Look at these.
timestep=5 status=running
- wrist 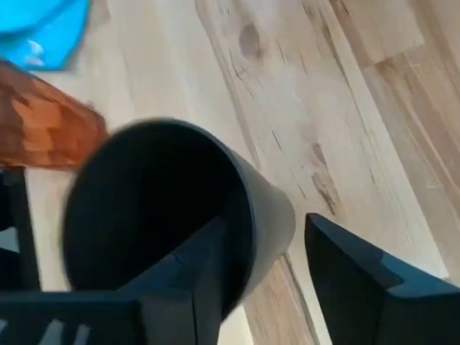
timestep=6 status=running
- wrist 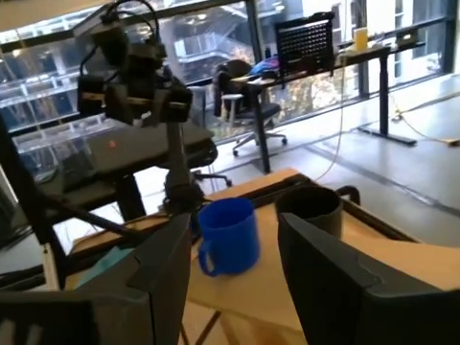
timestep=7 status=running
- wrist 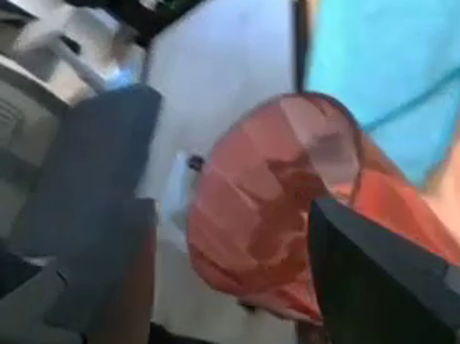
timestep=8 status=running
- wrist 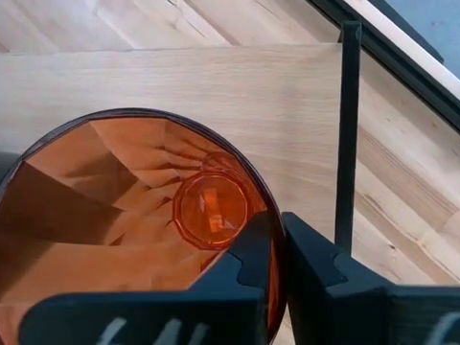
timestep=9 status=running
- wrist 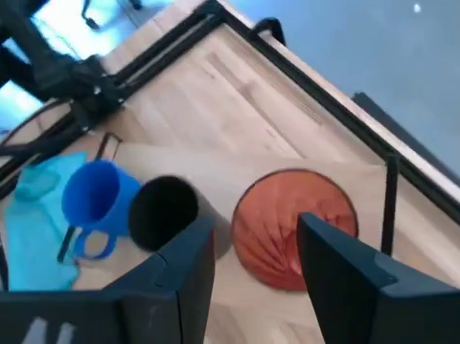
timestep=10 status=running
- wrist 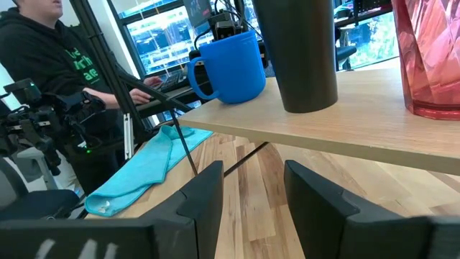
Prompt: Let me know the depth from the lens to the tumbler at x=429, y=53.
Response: around 6.6 inches

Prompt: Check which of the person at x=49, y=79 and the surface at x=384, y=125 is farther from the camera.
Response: the person at x=49, y=79

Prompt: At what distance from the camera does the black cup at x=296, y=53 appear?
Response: around 8.8 inches

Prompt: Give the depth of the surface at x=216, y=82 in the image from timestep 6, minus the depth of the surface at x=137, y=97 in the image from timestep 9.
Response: 122.7 inches

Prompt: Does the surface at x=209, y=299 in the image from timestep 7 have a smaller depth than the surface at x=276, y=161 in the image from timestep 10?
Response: no

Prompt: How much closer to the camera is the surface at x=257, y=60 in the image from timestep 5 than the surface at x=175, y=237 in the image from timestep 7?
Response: 66.4 inches

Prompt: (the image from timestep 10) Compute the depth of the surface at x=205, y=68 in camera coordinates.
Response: around 13.3 inches

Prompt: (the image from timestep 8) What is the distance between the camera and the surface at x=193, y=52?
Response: around 10.3 inches

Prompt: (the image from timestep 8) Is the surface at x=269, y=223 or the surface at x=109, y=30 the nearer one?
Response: the surface at x=269, y=223

